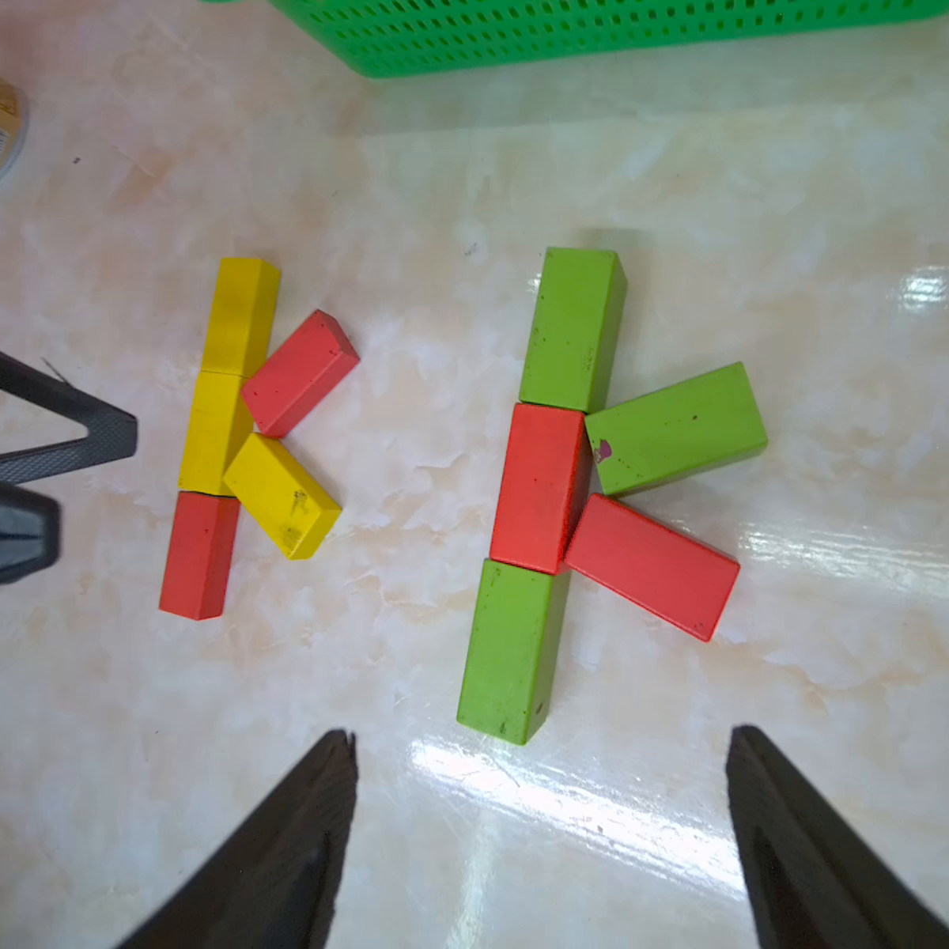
Operator: Sideways and up-down adjustment to point the claw at the green block seen at [675, 429]?
Robot: Right 4.9 cm; up 1.2 cm.
Operator: How far would my fingertips travel in a straight line to get to the green-red-green column?
Robot: 11.7 cm.
Operator: I need to line up with the red block seen at [652, 567]. How far sideways?
Robot: Right 4.1 cm.
Operator: how far forward must the claw go to be level with the green block seen at [675, 429]
Robot: 11.3 cm.
